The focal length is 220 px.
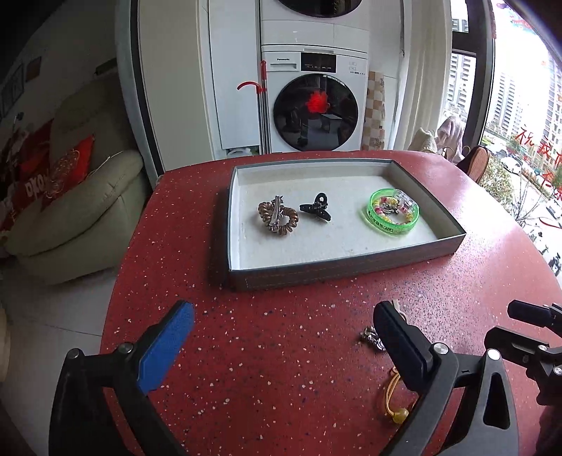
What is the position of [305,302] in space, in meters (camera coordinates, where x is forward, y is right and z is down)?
(0.198, 0.021, 0.059)

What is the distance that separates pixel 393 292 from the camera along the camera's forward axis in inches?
7.90

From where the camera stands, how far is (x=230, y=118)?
41.40 inches

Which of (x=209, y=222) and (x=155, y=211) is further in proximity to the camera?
(x=155, y=211)

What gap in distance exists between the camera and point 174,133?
0.778 metres

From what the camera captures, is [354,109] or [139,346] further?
[354,109]

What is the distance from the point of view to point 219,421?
119mm

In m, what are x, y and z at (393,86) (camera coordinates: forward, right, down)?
(1.081, 0.766, -1.074)

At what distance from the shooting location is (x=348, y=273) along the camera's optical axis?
20.9 centimetres

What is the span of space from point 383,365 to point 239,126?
125.6cm

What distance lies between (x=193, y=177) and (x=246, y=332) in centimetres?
33.1

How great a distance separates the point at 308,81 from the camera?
3.027ft

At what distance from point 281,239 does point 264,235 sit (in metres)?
0.022

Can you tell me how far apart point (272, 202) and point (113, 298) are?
0.244 meters

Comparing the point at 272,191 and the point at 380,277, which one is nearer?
the point at 380,277

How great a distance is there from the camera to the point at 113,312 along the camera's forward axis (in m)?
0.185

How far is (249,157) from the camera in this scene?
1.434ft
